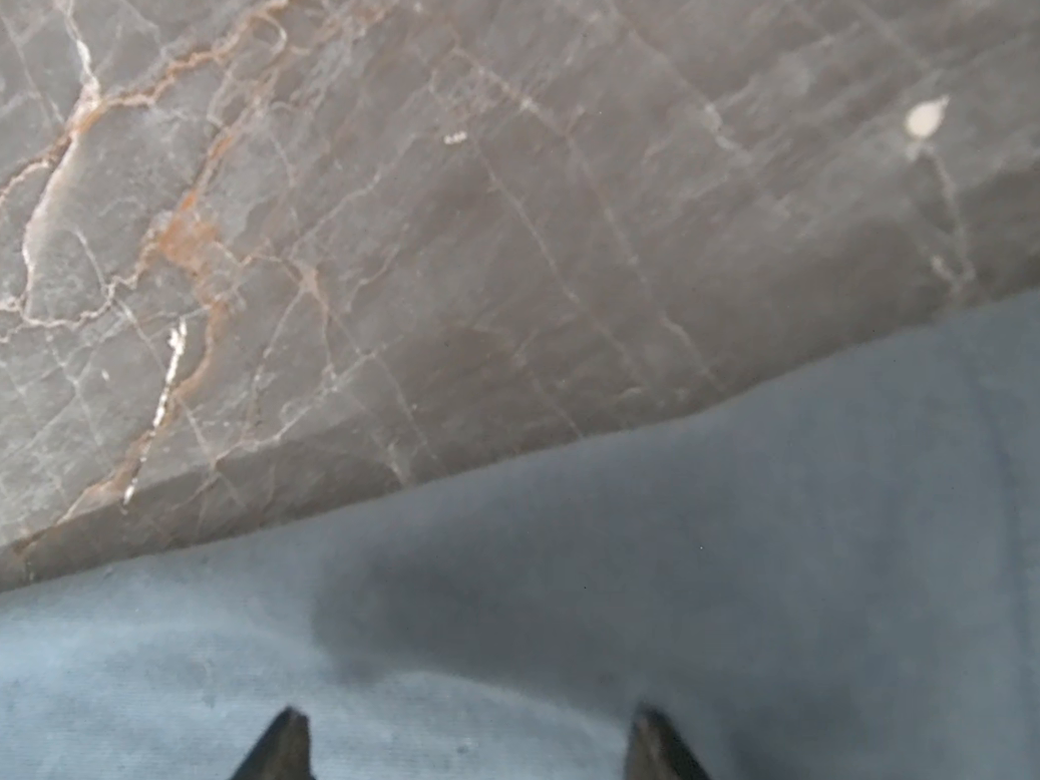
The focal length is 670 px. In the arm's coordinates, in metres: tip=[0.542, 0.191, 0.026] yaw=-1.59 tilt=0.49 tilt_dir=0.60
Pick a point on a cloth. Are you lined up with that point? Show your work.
Cloth: pixel (917, 568)
Going straight down, the gripper lands at: (483, 703)
Gap right in the picture: about 0.057 m
Gap up in the picture: about 0.026 m
Picture right, in the arm's axes = (cos(yaw), sin(yaw)) = (cos(-1.59), sin(-1.59)) = (-0.019, -1.000)
Picture up, in the arm's axes = (-sin(yaw), cos(yaw)) = (1.000, -0.019)
Move = gap right * picture right + gap up * picture up = 0.057 * (-0.019, -1.000) + 0.026 * (1.000, -0.019) = (0.025, -0.057) m
Goal = tip + move = (0.542, 0.191) + (0.025, -0.057) = (0.567, 0.134) m
Distance to move = sqrt(0.025^2 + (-0.057)^2) = 0.062 m
Lined up (within 0.02 m)? 0.062 >= 0.02, so no
